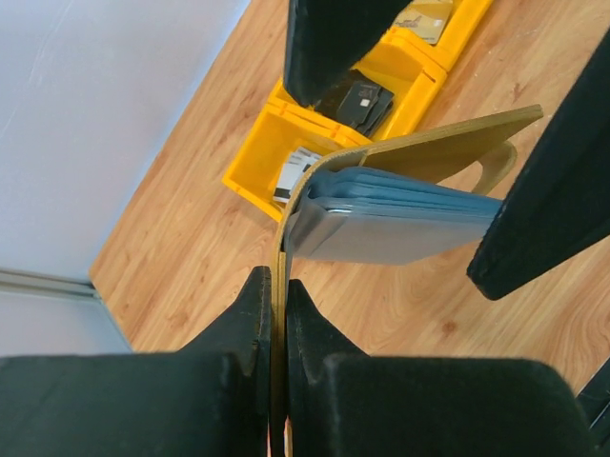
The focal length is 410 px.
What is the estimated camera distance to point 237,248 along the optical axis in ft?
1.962

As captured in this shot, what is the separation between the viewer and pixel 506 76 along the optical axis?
1.509 feet

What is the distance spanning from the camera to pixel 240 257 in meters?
0.591

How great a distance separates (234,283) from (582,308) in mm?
406

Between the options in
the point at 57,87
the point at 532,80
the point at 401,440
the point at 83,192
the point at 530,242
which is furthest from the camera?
the point at 83,192

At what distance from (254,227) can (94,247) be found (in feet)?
1.254

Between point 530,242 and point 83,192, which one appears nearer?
point 530,242

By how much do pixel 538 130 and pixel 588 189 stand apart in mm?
423

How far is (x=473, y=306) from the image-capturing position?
42.0cm

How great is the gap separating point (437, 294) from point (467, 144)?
0.337m

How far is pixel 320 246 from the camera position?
13.8 centimetres

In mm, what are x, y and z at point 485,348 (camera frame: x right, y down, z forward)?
(174, 117, 404)

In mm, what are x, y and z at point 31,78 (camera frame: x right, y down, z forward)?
(-396, -218, 573)

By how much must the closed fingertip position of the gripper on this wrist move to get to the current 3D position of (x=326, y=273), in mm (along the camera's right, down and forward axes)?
(34, 36, 364)

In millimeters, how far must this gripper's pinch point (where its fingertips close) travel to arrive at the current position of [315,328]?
54

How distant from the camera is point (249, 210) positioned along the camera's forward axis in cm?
60.4

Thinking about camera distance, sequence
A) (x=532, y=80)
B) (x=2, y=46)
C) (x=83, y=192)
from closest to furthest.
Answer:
(x=532, y=80) < (x=2, y=46) < (x=83, y=192)

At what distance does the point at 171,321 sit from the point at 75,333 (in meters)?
0.184

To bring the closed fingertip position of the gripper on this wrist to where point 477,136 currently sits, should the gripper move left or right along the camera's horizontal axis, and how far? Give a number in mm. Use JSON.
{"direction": "right", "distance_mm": 60}

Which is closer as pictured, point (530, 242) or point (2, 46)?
point (530, 242)

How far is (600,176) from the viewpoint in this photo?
0.061m

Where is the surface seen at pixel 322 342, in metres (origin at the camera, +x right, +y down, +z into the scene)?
(0.004, 0.024, 0.088)

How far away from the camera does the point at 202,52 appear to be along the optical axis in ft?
2.404

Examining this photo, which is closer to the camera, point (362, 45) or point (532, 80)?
point (362, 45)

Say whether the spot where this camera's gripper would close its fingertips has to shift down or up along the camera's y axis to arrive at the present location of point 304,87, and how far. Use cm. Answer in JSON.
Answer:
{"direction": "up", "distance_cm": 6.4}

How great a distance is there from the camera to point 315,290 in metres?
0.516
